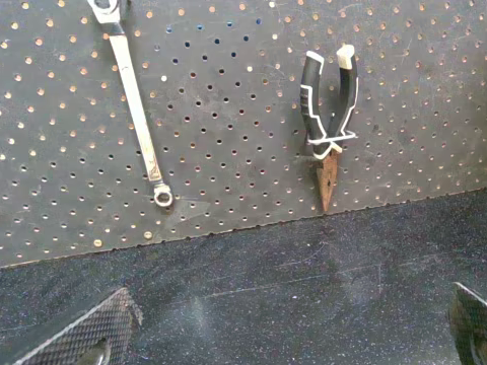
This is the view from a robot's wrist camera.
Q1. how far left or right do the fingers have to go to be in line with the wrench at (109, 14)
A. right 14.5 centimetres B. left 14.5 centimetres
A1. B.

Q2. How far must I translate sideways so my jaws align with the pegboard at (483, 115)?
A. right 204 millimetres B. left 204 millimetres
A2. A.

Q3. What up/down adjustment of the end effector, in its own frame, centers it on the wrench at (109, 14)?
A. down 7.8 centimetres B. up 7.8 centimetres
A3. B.

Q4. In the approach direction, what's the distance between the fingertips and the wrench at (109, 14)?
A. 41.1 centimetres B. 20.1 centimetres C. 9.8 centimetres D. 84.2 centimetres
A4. B.

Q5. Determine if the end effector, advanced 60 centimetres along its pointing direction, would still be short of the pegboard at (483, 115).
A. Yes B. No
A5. B.

